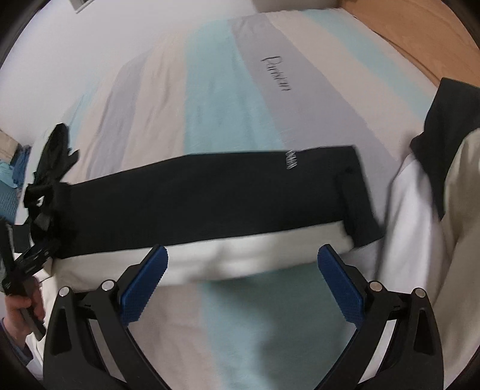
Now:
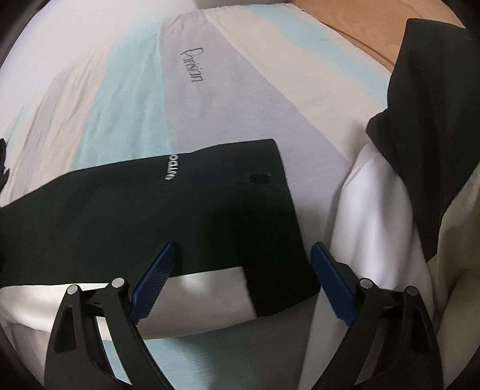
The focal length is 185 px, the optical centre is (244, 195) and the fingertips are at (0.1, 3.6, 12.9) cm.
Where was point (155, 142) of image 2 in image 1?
[269, 139]
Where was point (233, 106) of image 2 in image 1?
[322, 116]
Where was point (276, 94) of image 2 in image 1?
[349, 108]
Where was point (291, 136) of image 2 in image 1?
[363, 143]
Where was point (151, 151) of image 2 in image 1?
[267, 146]
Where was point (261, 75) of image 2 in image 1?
[336, 90]
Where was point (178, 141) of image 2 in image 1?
[288, 139]
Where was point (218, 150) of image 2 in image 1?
[322, 151]
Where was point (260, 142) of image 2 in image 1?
[348, 147]
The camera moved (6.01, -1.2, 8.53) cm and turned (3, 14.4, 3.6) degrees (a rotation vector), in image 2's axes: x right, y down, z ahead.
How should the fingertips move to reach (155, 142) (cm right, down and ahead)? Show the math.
In image 1: (269, 139)
Lens distortion: too large to triangulate
Estimated depth ≈ 17.4 cm
Right of the camera ≈ -9.4 cm
Down from the camera ≈ -5.6 cm
From the fingertips = (right, down, depth) - fingertips = (-9.4, -5.6, 17.4) - (0.1, 3.6, 12.9) = (-9.5, -9.2, 4.5) cm
Between the fingers? no
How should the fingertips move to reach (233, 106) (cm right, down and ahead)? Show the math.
In image 1: (322, 116)
Lens distortion: too large to triangulate
Estimated depth ≈ 19.8 cm
Right of the camera ≈ -1.3 cm
Down from the camera ≈ -10.5 cm
From the fingertips = (right, down, depth) - fingertips = (-1.3, -10.5, 19.8) - (0.1, 3.6, 12.9) = (-1.4, -14.1, 6.9) cm
Between the fingers? no
